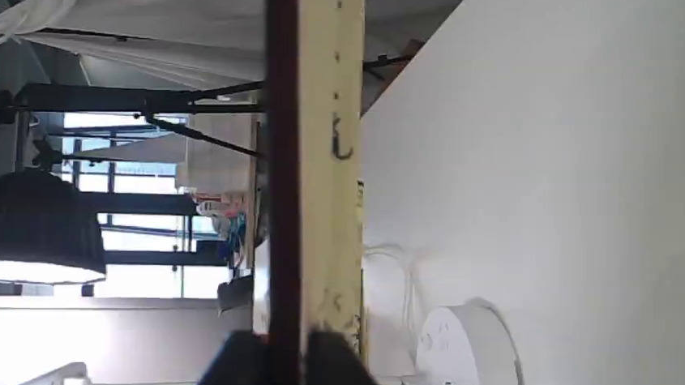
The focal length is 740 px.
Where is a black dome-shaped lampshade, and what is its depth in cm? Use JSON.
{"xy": [22, 238], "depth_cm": 340.3}
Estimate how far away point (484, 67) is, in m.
0.604
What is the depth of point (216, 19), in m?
2.309
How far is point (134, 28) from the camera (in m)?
2.406
